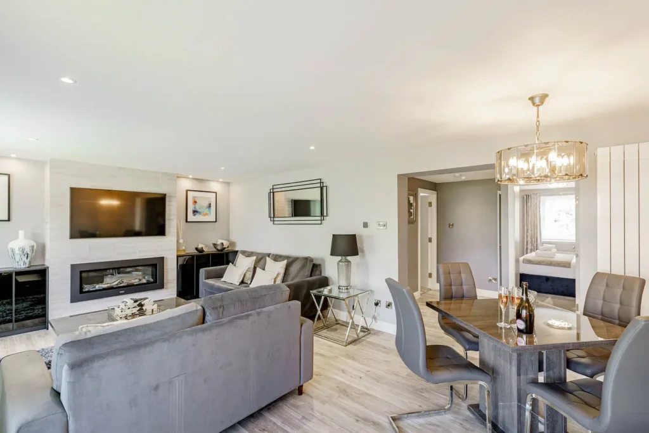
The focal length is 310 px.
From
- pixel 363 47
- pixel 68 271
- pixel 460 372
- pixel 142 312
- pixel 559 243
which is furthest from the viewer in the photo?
pixel 559 243

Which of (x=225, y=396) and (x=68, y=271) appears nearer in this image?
(x=225, y=396)

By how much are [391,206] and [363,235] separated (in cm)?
62

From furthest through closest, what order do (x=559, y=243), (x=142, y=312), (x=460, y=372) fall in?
(x=559, y=243) → (x=142, y=312) → (x=460, y=372)

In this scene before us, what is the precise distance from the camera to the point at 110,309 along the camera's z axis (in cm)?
364

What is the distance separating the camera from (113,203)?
4.97 meters

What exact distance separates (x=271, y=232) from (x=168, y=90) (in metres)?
4.01

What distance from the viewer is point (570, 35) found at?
4.87ft

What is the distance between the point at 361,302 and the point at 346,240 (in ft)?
3.27

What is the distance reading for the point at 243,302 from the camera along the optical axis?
230 centimetres

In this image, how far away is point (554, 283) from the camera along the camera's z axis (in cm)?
599

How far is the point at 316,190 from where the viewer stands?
16.8 feet

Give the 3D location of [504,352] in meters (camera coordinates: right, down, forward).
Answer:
(1.25, 0.94, 2.15)

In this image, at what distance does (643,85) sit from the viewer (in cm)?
205

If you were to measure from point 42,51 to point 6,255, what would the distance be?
167 inches

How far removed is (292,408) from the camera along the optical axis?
2455 mm

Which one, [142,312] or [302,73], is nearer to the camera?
[302,73]

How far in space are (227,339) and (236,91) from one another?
1685 millimetres

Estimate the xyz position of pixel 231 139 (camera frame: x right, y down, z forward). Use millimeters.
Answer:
(-1007, -833, 3344)

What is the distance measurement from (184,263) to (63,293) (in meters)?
1.82

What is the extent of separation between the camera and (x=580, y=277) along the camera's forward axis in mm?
3027

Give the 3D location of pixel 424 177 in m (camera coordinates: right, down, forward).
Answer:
(1.85, -0.72, 5.75)

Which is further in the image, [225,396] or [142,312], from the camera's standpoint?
[142,312]
